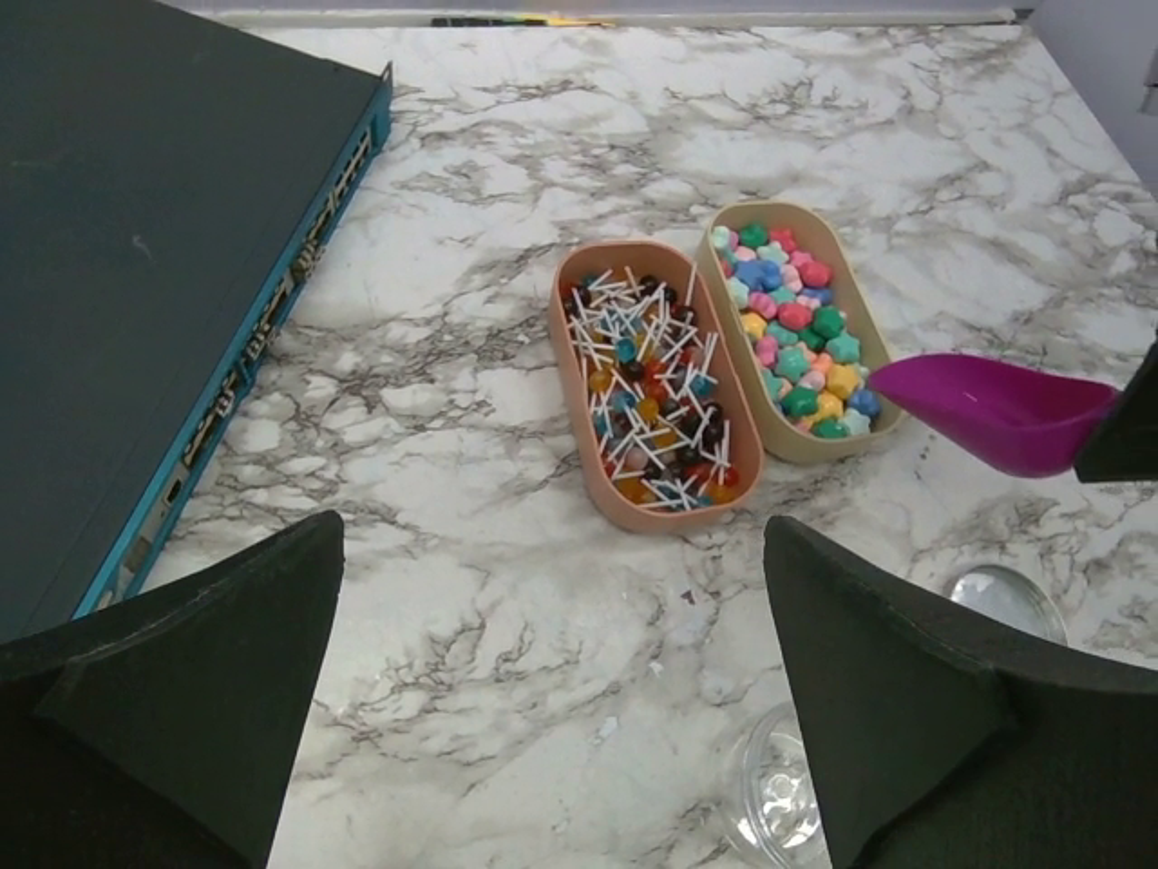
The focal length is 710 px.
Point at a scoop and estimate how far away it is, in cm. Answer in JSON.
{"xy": [1026, 420], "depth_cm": 35.3}
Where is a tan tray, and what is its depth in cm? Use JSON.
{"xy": [648, 257], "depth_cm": 47.9}
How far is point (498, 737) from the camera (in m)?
0.368
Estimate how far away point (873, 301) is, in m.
0.547
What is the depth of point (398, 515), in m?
0.406
